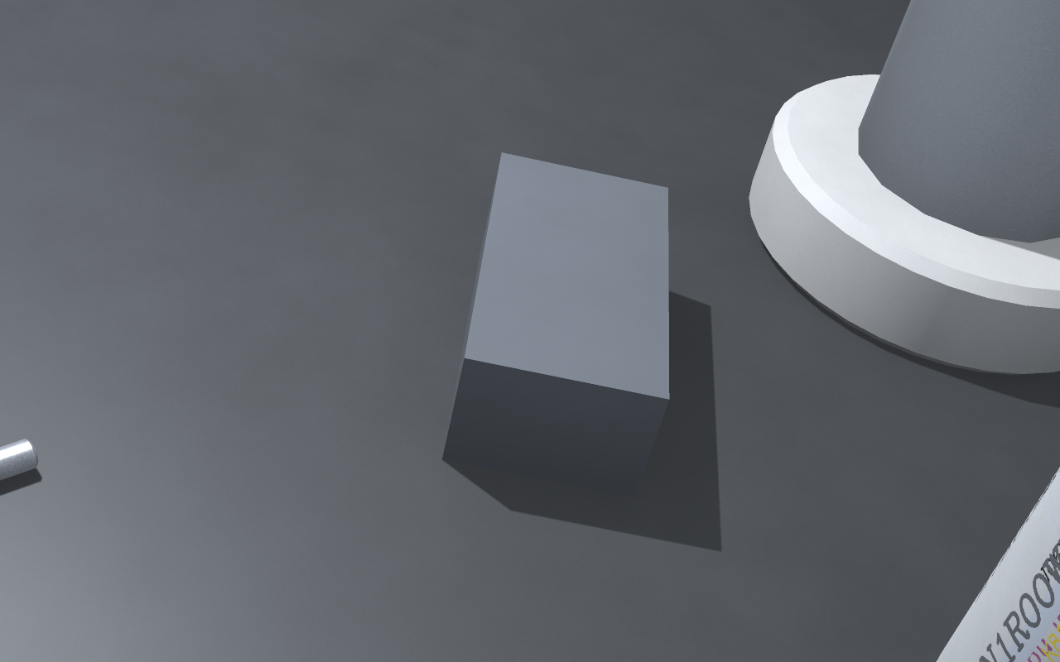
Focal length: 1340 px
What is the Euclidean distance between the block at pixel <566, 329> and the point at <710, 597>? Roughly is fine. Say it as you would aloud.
Seventy-six millimetres.
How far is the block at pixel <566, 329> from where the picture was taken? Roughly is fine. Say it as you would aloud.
Three hundred forty-six millimetres.
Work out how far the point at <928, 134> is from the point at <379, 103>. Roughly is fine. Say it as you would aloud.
One hundred ninety-one millimetres.
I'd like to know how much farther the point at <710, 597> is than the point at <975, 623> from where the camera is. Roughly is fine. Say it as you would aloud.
Forty-five millimetres.
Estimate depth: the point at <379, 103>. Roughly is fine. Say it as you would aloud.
Four hundred eighty-three millimetres.
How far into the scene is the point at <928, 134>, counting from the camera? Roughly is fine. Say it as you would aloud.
Four hundred eighteen millimetres.
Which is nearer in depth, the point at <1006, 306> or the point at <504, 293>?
The point at <504, 293>.
